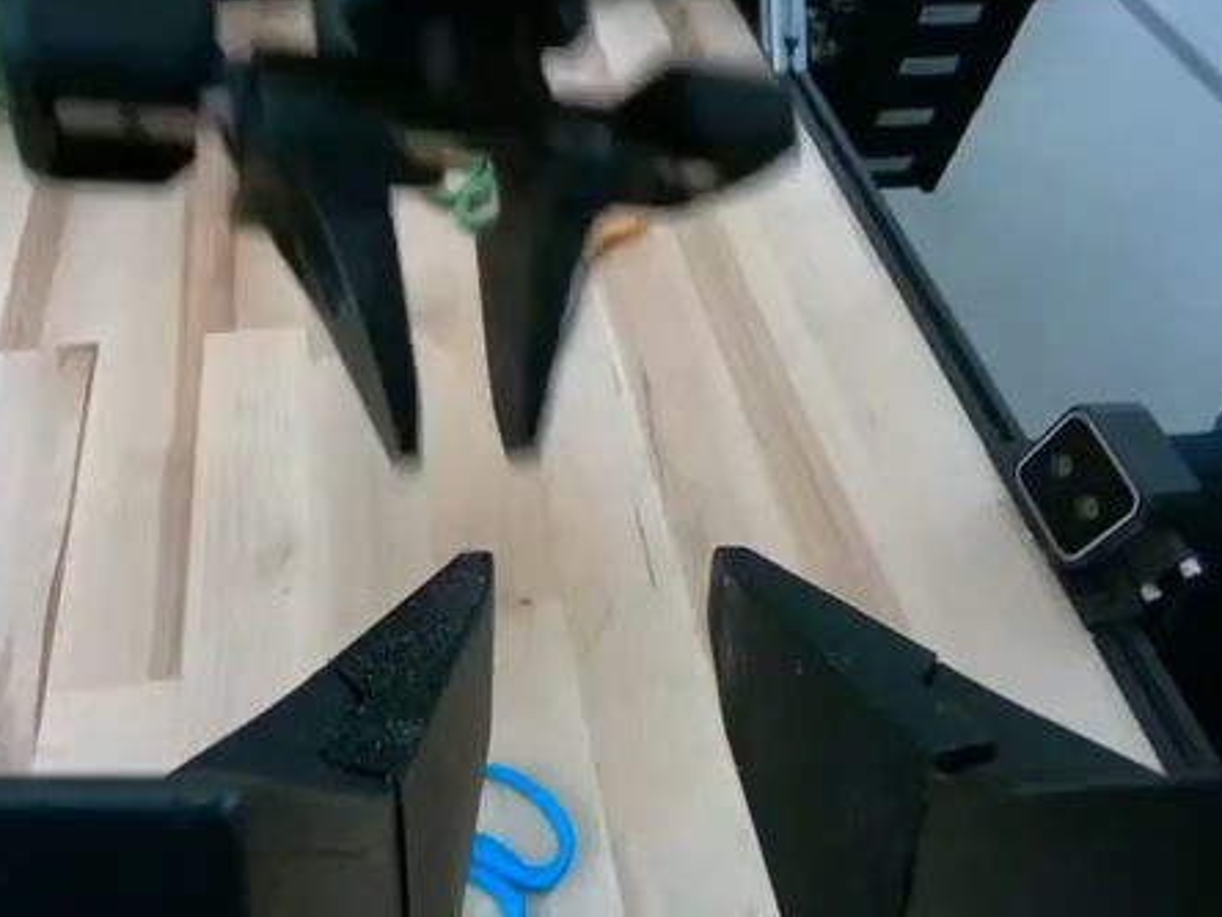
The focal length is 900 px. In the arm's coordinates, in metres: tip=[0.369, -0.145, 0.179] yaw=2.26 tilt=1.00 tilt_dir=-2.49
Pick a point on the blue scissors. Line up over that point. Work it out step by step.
Blue scissors: pixel (505, 877)
Spot straight below the gripper: (523, 887)
Offset right in the image ≈ -0.005 m
Offset up in the image ≈ 0.003 m
Image right, in the arm's axes = (cos(yaw), sin(yaw)) = (cos(2.26), sin(2.26)) = (-0.636, 0.772)
Image up, in the arm's axes = (-sin(yaw), cos(yaw)) = (-0.772, -0.636)
Move = offset right × image right + offset up × image up = -0.005 × (-0.636, 0.772) + 0.003 × (-0.772, -0.636) = (0.001, -0.006) m
Target = tip + move = (0.369, -0.145) + (0.001, -0.006) = (0.370, -0.151) m
Distance to move = √(0.001² + (-0.006)²) = 0.006 m
Already lined up (within 0.02 m)? 0.006 < 0.02, so yes
